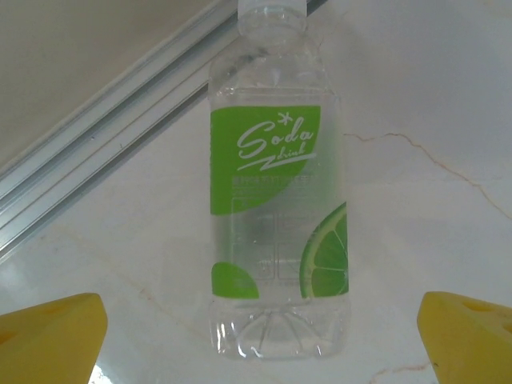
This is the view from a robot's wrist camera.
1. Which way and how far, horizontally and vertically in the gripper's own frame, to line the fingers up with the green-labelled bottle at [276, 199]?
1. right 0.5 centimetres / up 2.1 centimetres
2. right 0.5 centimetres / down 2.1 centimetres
1.
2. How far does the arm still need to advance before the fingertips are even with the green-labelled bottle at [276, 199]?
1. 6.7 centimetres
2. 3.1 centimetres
2.
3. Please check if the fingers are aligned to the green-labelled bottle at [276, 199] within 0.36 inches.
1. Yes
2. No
2.
